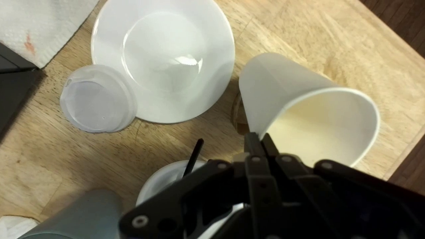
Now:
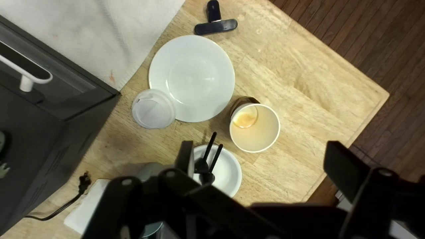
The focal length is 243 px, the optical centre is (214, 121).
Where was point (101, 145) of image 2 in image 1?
[10, 160]
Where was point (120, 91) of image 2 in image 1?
[42, 69]
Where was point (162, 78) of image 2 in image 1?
[115, 48]
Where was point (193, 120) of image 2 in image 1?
[166, 121]
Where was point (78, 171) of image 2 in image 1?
out of view
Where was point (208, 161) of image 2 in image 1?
hidden
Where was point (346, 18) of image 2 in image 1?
hidden
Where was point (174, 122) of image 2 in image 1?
[135, 124]
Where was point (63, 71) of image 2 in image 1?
out of view
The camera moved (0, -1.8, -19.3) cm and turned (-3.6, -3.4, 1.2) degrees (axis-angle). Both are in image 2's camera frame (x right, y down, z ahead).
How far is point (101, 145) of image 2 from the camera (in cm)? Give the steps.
Same point in image 1: (10, 160)
Lens distortion: small
Without the rotation = (10, 160) rotated by (3.6, 3.4, -1.2) degrees = (36, 147)
Parallax in x = 36 - 101 = -65 px
Pixels from centre = 36 - 214 = -178 px
Depth = (focal length * move right - pixels from centre * move ahead) / parallax = (243 * 0 - (-178) * (-19.3)) / (-65) = (0 - 3435.4) / (-65) = -3435.4 / (-65) = 52.9 cm
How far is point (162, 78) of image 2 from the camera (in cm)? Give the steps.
Same point in image 1: (115, 48)
Lens distortion: small
Without the rotation = (115, 48) rotated by (3.6, 3.4, -1.2) degrees = (128, 35)
Parallax in y = 35 - 78 = -43 px
Pixels from centre = 35 - 121 = -86 px
Depth = (focal length * move down - pixels from centre * move ahead) / parallax = (243 * (-1.8) - (-86) * (-19.3)) / (-43) = (-437.4 - 1659.8) / (-43) = -2097.2 / (-43) = 48.8 cm
